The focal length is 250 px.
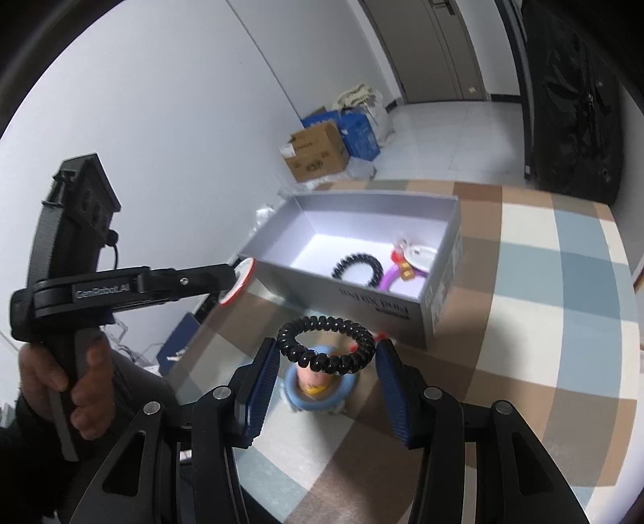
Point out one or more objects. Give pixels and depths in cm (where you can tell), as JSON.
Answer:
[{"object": "grey box", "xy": [439, 306], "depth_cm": 15.8}, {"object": "checked worktop", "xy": [543, 363]}, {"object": "black spiral hair tie", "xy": [327, 345]}]

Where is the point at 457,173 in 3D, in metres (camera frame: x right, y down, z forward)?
(0.583, -0.481, 0.941)

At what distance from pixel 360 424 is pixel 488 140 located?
5.033 ft

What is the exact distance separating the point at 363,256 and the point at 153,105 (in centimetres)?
103.8

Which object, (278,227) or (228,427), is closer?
(228,427)

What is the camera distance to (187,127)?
75.0cm

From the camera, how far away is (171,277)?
12.8 cm

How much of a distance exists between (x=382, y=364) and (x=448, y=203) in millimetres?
131

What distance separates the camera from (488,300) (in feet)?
0.529

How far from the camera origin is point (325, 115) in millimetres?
1086

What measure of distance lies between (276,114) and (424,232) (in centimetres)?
121.7

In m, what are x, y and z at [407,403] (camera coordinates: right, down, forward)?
(0.026, 0.040, 0.071)

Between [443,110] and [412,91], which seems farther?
[412,91]

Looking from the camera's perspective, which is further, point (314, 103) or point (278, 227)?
point (314, 103)

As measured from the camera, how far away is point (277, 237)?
263 mm

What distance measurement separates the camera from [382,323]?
0.165 m

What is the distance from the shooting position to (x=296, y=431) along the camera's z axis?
6.24 inches

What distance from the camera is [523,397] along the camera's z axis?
10.7 cm
